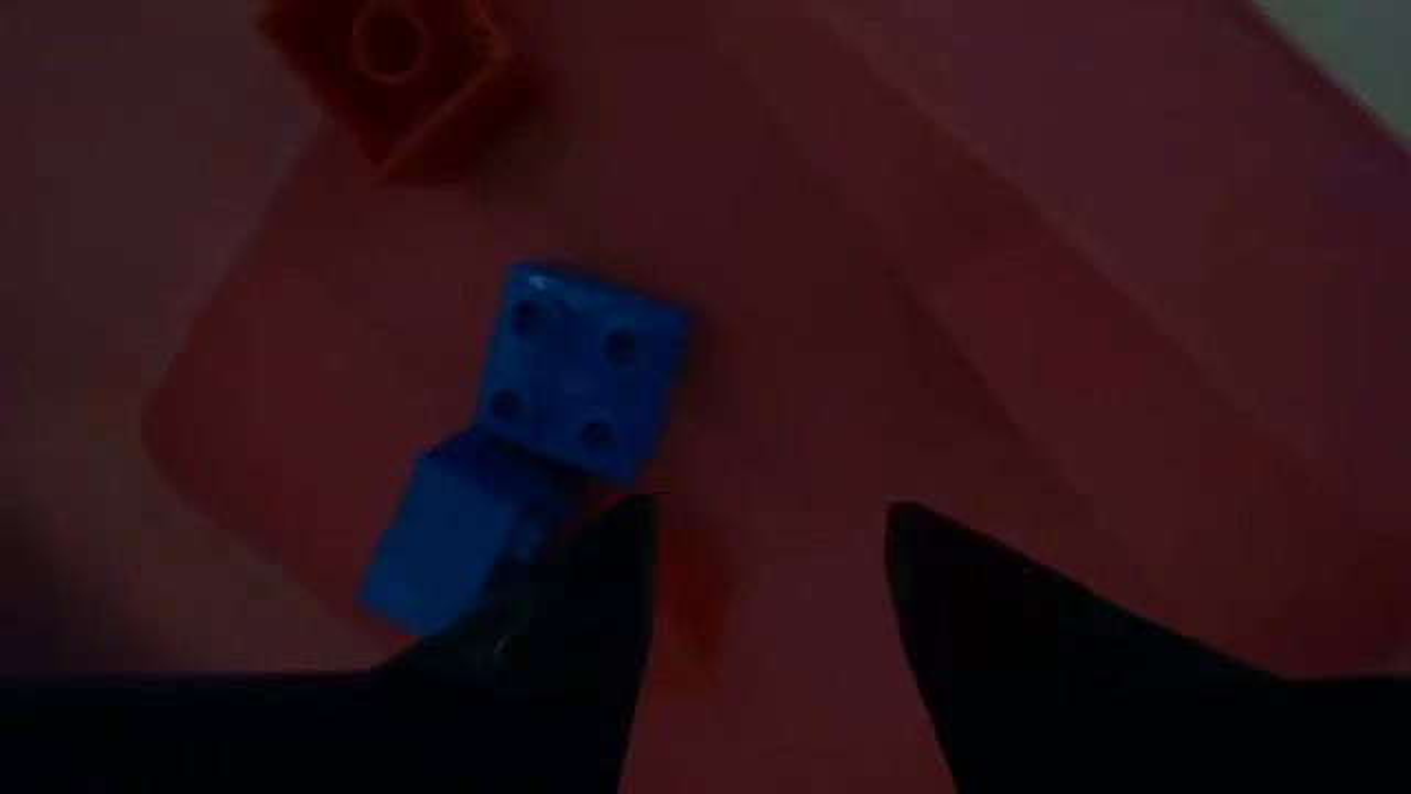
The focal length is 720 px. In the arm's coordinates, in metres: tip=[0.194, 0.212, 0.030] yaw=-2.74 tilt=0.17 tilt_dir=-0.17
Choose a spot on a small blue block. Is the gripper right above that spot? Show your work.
Small blue block: pixel (589, 340)
Spot straight below the gripper: (791, 443)
Offset right in the image ≈ -0.034 m
Offset up in the image ≈ 0.024 m
Image right, in the arm's axes = (cos(yaw), sin(yaw)) = (cos(-2.74), sin(-2.74)) = (-0.920, -0.391)
Image up, in the arm's axes = (-sin(yaw), cos(yaw)) = (0.391, -0.920)
Move = offset right · image right + offset up · image up = -0.034 · (-0.920, -0.391) + 0.024 · (0.391, -0.920) = (0.041, -0.009) m
New position = tip + move = (0.194, 0.212) + (0.041, -0.009) = (0.235, 0.203) m
Distance to move = √(0.041² + (-0.009)²) = 0.042 m
Lined up (within 0.02 m)? 0.042 ≥ 0.02, so no
